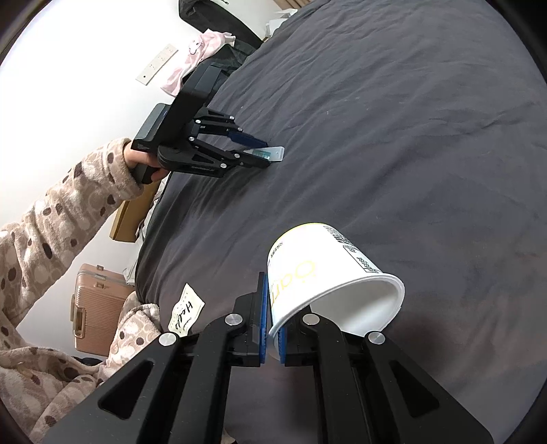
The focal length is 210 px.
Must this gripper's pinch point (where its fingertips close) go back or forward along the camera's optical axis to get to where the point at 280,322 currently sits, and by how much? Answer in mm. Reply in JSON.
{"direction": "back", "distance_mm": 52}

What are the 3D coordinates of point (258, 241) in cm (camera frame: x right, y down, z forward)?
(-1.1, 1.3, 22.9)

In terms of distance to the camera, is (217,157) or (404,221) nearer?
(404,221)

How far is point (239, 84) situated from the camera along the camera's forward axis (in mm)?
441

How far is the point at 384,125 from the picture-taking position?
0.557 ft

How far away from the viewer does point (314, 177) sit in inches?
8.16

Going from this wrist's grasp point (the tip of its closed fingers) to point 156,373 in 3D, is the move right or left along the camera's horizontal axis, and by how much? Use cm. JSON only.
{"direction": "left", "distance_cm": 3.5}

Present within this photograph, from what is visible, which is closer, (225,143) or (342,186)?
(342,186)

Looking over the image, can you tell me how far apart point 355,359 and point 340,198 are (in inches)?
5.61

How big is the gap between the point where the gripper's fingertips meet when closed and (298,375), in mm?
92

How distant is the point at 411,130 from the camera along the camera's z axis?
0.148 meters

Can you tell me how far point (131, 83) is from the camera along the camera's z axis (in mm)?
796

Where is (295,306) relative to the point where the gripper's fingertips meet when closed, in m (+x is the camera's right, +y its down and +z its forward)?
(0.009, -0.007, -0.053)

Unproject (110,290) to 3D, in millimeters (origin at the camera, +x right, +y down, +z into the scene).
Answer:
(-722, 280, 728)

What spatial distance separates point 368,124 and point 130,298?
61.0 cm

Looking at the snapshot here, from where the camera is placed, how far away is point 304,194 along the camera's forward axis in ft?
0.685

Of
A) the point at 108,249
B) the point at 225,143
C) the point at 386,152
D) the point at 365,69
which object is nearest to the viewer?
the point at 386,152

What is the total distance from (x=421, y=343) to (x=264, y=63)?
623 mm

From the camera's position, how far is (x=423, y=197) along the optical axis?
0.129 meters

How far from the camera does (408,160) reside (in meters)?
0.144

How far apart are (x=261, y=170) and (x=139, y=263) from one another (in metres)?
0.371

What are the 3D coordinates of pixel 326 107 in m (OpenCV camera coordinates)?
(0.074, -0.157, 0.233)

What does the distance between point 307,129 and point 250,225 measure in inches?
5.47

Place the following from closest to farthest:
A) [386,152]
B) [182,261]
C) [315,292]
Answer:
[315,292], [386,152], [182,261]

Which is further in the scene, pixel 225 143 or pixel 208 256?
pixel 225 143

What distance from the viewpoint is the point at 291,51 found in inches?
14.88

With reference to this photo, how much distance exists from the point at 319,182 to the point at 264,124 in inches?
6.85
